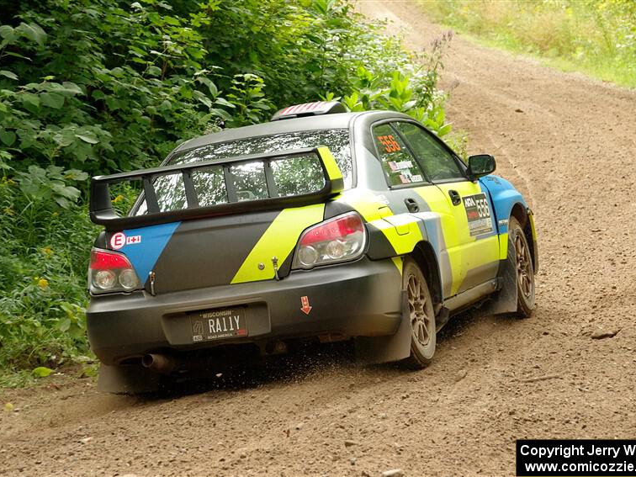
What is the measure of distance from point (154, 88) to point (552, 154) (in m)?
14.1

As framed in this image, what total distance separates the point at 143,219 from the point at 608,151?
22.3 meters

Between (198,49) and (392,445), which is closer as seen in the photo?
(392,445)

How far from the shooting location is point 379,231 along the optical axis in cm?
1081

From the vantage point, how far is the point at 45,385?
43.3ft

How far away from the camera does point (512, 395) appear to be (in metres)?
9.85

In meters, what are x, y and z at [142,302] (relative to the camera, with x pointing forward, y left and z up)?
(10.82, 0.94, -0.34)

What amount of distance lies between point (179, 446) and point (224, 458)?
645 mm

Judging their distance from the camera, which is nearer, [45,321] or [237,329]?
[237,329]

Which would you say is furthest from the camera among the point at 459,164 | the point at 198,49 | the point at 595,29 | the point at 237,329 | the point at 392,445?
the point at 595,29

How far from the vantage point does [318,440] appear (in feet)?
29.0

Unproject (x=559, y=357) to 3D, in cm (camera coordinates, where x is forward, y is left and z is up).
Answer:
(1164, -140, -69)

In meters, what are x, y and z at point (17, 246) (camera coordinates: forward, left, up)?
(16.39, 2.45, -0.07)

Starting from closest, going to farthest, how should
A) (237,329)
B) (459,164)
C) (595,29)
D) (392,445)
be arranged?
1. (392,445)
2. (237,329)
3. (459,164)
4. (595,29)

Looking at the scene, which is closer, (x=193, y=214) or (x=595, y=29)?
(x=193, y=214)

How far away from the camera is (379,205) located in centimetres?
1118

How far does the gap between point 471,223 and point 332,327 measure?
3.16 metres

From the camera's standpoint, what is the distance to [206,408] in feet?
34.9

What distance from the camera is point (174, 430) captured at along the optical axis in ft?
32.4

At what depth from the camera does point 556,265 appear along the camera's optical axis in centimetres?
1972

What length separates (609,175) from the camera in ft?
95.3

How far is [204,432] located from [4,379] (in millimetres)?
3814

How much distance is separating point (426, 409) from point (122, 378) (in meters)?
2.72
